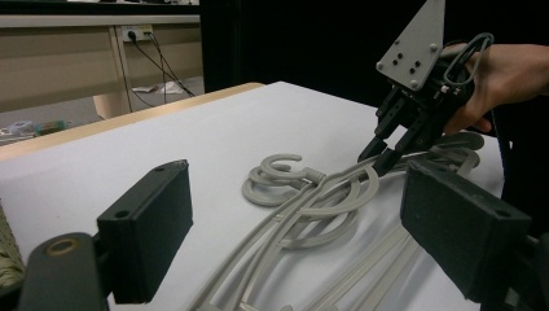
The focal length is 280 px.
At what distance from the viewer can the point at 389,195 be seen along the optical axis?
33.4cm

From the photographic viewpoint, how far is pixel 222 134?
17.78 inches

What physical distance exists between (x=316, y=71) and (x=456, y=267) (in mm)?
1113

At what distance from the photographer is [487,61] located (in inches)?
10.76

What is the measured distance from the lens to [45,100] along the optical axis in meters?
1.38

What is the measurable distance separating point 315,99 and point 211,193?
0.39 metres

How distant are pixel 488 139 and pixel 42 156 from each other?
26.95 inches

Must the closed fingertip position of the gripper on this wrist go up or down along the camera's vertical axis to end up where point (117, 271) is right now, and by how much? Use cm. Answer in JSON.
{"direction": "down", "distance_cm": 2.1}

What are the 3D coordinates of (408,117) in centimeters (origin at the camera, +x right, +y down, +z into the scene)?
(15.5, -4.3, 31.9)

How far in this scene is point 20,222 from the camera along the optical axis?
0.26m

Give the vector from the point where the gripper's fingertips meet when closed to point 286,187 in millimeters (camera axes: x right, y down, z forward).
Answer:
(5, 31, 219)

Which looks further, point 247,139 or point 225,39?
point 225,39

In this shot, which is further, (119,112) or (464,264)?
(119,112)

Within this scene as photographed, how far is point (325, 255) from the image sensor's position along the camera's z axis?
0.819ft

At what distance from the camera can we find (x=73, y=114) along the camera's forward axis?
6.509 feet

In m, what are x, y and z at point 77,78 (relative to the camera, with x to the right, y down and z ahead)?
(-0.998, -0.390, 1.414)

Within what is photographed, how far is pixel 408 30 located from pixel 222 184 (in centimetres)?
25.2

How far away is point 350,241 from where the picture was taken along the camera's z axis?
0.875ft

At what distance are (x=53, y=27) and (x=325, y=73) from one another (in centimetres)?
123.5

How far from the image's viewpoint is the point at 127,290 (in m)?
0.07

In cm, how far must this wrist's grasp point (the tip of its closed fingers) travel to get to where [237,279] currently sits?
15.1

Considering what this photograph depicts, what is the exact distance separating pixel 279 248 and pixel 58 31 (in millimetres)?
1567

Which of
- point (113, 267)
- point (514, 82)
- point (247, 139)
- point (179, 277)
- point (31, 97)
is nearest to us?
point (113, 267)

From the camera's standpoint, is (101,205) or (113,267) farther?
(101,205)

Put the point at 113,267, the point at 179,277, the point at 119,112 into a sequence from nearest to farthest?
the point at 113,267, the point at 179,277, the point at 119,112

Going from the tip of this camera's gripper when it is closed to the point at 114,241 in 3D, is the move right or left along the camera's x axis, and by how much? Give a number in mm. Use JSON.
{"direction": "left", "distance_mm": 47}

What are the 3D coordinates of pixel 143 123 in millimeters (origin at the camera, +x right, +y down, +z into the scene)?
(-217, -52, 466)
